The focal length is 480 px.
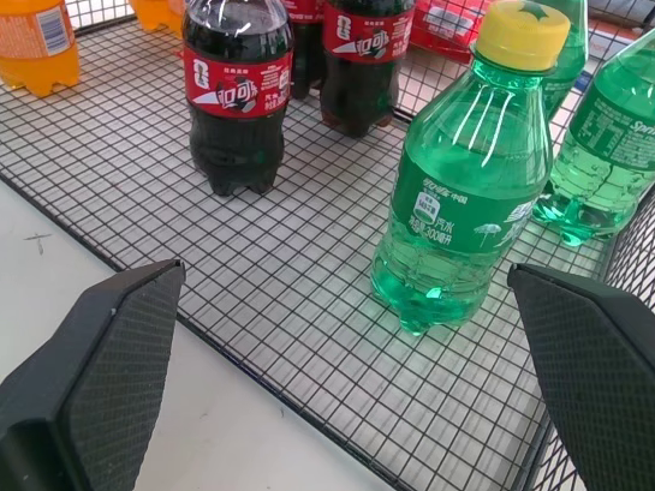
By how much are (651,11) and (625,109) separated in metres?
0.39

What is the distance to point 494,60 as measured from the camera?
0.17 m

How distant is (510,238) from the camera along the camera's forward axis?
8.59 inches

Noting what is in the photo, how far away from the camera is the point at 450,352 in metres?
0.26

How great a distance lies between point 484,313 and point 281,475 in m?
0.15

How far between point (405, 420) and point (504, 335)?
8.2cm

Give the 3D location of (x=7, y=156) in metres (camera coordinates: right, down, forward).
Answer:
(-0.221, -0.062, 0.315)

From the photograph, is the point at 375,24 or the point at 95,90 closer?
the point at 375,24

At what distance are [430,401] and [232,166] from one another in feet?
0.59

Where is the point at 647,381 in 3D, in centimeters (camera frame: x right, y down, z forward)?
(4.3, 1.8, 6.4)

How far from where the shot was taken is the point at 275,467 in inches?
8.05

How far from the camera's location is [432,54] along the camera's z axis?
47.9 cm

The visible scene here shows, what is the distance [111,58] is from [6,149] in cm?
15.1

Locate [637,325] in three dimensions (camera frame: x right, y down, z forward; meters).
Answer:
(0.045, 0.012, 0.071)

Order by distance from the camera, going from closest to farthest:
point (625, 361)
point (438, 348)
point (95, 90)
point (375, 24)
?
point (625, 361), point (438, 348), point (375, 24), point (95, 90)

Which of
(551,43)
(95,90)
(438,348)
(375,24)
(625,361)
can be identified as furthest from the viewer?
(95,90)

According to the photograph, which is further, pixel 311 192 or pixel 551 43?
pixel 311 192

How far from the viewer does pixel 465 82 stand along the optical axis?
0.19 metres

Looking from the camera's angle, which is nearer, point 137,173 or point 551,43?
point 551,43

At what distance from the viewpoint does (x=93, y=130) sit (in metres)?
0.35

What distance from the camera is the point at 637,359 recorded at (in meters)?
0.07

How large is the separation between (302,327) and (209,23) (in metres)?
0.17

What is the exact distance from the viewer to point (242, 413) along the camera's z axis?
8.59 inches
